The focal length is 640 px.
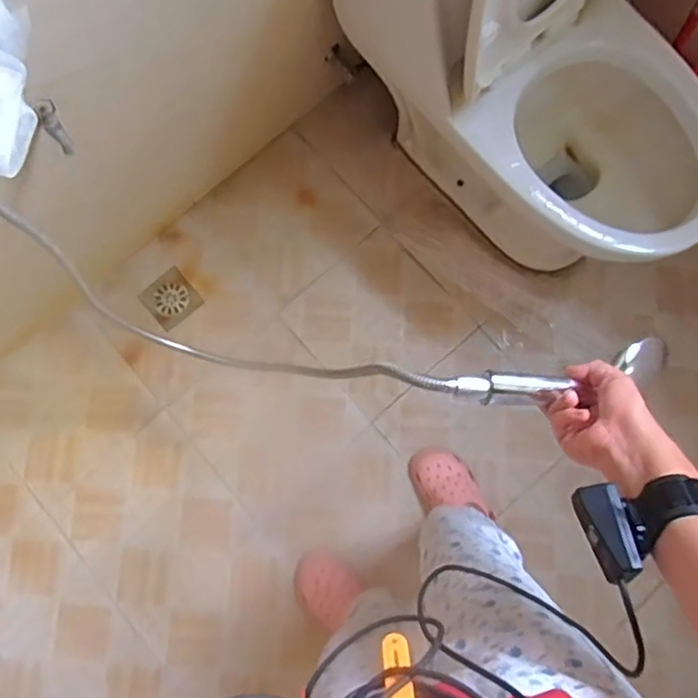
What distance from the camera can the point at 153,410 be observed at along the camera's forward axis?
1291 mm

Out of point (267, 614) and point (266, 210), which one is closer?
point (267, 614)

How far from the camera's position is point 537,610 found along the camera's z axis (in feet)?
2.05

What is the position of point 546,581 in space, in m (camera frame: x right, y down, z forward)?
(0.378, 0.445, 1.281)

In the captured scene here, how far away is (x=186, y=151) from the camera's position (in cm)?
127.5

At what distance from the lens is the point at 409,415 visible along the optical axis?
1340 mm

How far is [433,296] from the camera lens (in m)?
1.34

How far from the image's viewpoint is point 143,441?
1.29 m

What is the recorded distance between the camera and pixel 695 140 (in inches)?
40.57

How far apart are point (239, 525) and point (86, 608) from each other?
1.063 ft

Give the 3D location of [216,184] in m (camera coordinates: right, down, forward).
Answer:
(-0.293, -0.365, 1.373)

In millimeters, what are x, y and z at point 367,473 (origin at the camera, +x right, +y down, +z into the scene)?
(35, 245, 1297)

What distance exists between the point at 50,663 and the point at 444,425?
877 mm

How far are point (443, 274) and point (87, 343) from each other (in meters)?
0.75

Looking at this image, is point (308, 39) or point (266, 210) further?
point (266, 210)

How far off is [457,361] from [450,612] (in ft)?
2.32

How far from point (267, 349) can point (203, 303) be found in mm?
173

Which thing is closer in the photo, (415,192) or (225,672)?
(225,672)

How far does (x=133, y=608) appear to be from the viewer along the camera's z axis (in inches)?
49.12

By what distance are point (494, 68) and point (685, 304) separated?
0.73m

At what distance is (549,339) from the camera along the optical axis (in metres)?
1.34
